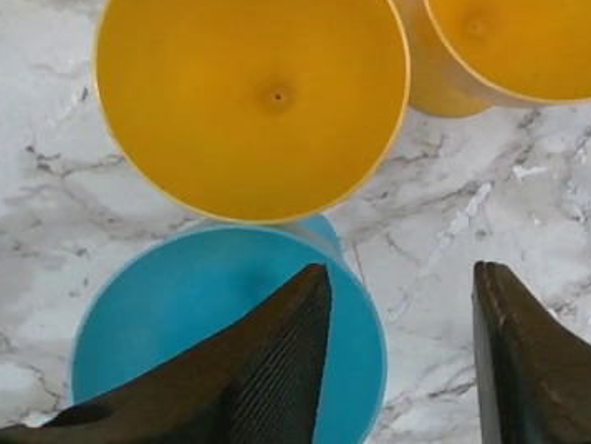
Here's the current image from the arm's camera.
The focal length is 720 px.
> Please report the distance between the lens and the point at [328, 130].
10.4 inches or so.
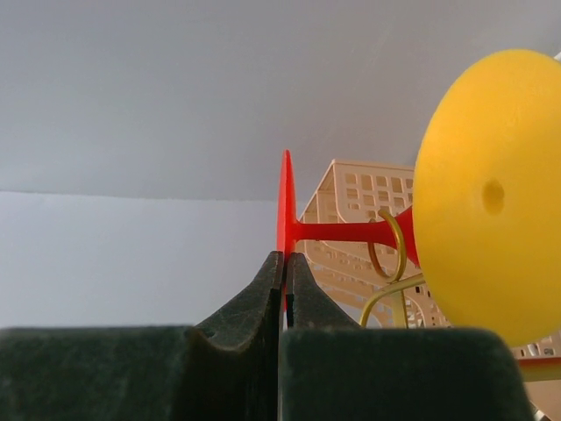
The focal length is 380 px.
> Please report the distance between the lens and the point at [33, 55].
18.2 inches or so.
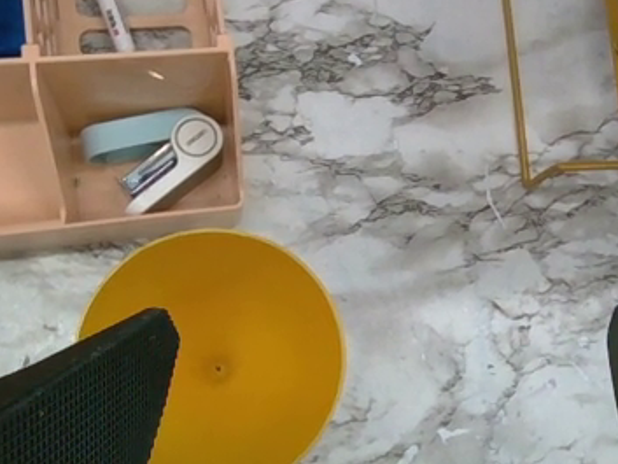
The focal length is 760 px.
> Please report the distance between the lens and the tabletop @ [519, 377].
16.7 inches or so.
